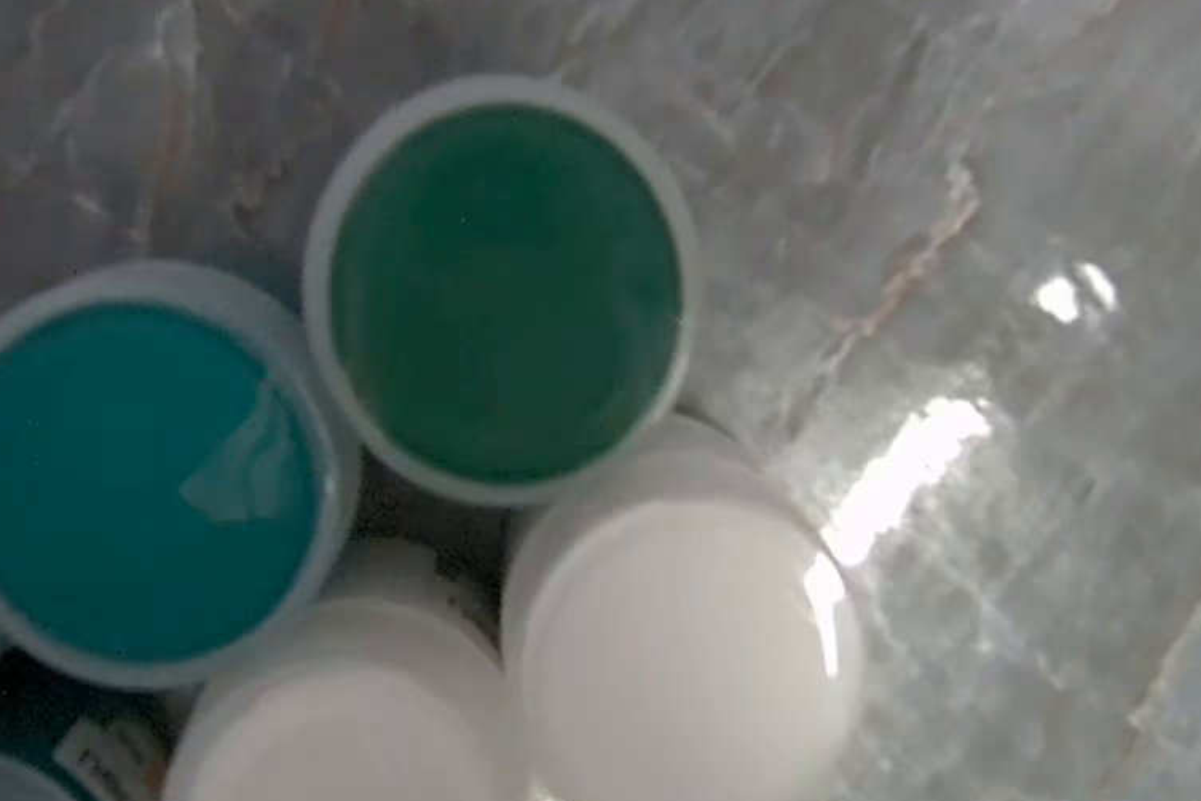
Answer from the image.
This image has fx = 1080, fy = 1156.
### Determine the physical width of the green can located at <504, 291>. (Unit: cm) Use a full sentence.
The green can located at <504, 291> is approximately 3.2 centimeters in width.

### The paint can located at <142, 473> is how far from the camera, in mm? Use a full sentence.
The paint can located at <142, 473> appears at a camera distance of 88 millimeters.

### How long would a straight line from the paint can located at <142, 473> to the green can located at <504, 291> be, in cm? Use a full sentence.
The direct distance between the paint can located at <142, 473> and the green can located at <504, 291> works out to 3.3 centimeters.

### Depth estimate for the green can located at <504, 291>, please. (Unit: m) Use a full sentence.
In camera coordinates, the green can located at <504, 291> has a depth of 0.088 meters.

